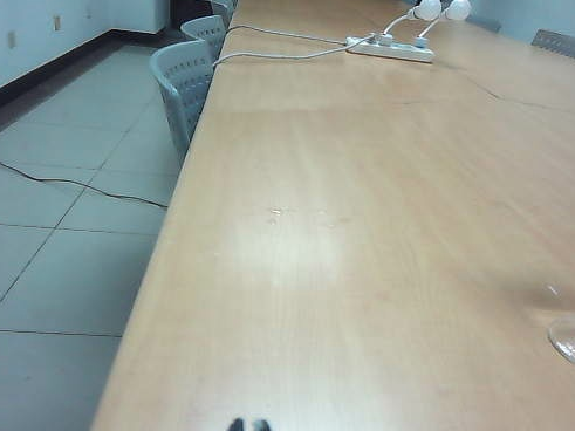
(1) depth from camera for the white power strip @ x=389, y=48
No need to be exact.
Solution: around 68 in
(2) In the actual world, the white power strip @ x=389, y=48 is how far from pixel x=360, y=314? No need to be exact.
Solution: around 59 in
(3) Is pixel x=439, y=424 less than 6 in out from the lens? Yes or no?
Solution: no
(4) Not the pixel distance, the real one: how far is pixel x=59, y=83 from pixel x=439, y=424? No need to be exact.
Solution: around 172 in
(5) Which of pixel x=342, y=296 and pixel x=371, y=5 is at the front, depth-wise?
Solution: pixel x=342, y=296
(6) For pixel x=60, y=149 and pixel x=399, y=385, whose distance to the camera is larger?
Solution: pixel x=60, y=149
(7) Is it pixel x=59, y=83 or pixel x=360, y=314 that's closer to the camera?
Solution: pixel x=360, y=314
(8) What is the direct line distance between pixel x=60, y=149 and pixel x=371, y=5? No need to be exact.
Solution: around 86 in
